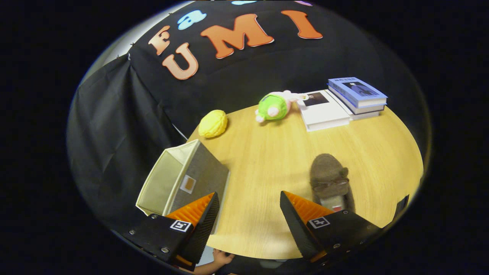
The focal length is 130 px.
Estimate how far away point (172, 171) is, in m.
0.363
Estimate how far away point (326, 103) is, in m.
0.402
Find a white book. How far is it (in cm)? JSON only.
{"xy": [325, 115], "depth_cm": 35.8}
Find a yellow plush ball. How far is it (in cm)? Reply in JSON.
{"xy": [212, 124], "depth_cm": 57.6}
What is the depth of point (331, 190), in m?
0.169
